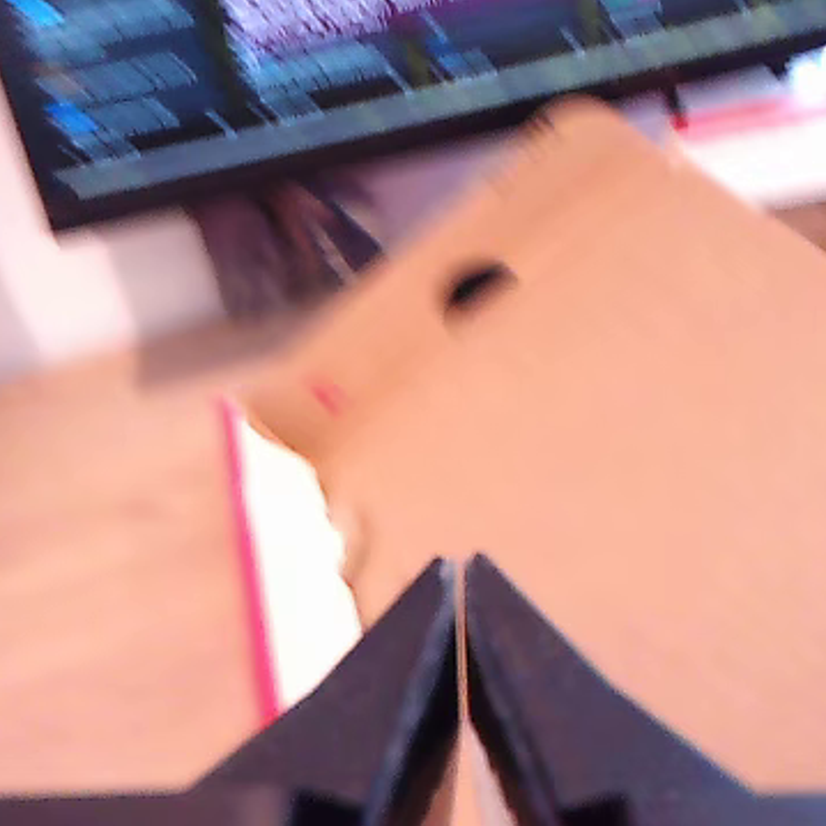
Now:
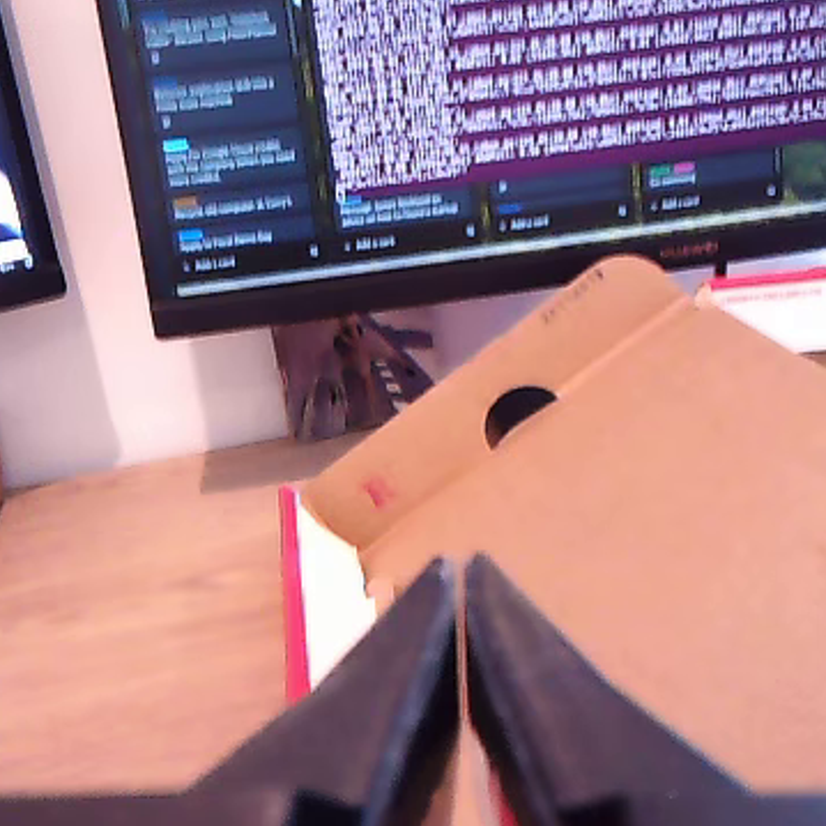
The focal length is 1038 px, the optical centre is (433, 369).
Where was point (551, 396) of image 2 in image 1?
[511, 278]
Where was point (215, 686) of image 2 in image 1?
[176, 637]
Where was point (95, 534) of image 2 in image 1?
[24, 457]
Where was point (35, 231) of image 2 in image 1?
out of view
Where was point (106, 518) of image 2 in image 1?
[35, 435]
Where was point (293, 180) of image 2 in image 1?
[188, 44]
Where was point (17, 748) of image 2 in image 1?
out of view
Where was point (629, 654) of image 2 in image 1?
[628, 615]
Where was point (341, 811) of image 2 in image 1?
on the gripper
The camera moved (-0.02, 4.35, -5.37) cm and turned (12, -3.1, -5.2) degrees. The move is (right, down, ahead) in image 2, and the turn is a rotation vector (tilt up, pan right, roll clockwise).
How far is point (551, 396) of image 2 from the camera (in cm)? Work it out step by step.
Same point in image 1: (511, 278)
Lens distortion: small
With the camera's turn undone = (511, 278) rotated by (-12, 3.1, 5.2) degrees = (566, 506)
Shift in y = 506 - 396 = 110 px
Pixels from centre = 506 - 369 = 137 px
Depth = (focal length * move down - pixels from centre * move ahead) / shift = (1038 * 4.35 - 137 * (-5.37)) / 110 = (4515.3 - (-735.69)) / 110 = 5250.99 / 110 = 47.7 cm
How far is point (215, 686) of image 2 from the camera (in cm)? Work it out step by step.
Same point in image 1: (176, 637)
Lens distortion: small
With the camera's turn undone = (176, 637) rotated by (-12, 3.1, 5.2) degrees = (182, 856)
Shift in y = 856 - 686 = 170 px
Pixels from centre = 856 - 369 = 487 px
Depth = (focal length * move down - pixels from centre * move ahead) / shift = (1038 * 4.35 - 487 * (-5.37)) / 170 = (4515.3 - (-2615.19)) / 170 = 7130.49 / 170 = 41.9 cm
